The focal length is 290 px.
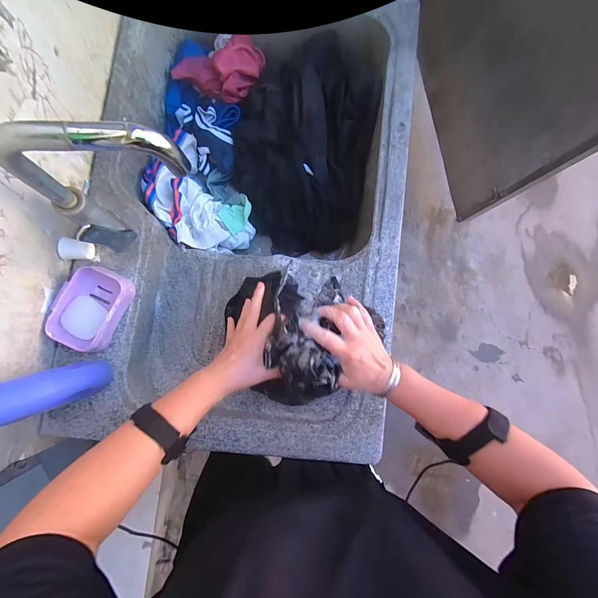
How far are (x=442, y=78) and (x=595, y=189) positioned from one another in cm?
89.3

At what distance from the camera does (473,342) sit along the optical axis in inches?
52.96

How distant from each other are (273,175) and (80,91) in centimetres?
32.5

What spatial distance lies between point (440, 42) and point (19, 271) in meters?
1.581

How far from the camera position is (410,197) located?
1.389 m

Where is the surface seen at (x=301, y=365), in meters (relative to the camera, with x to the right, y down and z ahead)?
(0.003, 0.084, 0.368)

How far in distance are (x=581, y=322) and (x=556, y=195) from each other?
24.42 inches

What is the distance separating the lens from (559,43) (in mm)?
778

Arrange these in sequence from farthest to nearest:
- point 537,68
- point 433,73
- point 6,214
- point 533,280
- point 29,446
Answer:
1. point 533,280
2. point 433,73
3. point 537,68
4. point 29,446
5. point 6,214

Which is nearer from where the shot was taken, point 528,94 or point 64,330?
point 64,330

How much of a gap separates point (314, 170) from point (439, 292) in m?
1.014

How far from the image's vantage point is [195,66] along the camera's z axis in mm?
592

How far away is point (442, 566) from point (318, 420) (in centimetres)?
29.3

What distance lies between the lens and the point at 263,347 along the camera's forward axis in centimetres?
41.7

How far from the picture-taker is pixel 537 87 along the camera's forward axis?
0.862 meters

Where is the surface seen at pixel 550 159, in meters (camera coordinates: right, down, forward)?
(0.753, -0.416, 0.876)

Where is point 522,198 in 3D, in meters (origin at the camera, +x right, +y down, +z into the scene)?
(1.063, -0.478, 1.390)

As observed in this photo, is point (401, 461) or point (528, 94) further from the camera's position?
point (401, 461)

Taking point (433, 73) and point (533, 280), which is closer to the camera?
point (433, 73)

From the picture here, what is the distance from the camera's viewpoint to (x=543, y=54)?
820mm

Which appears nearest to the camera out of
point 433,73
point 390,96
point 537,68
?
point 390,96

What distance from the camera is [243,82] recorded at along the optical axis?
2.003 feet

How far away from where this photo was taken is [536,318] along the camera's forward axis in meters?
1.372
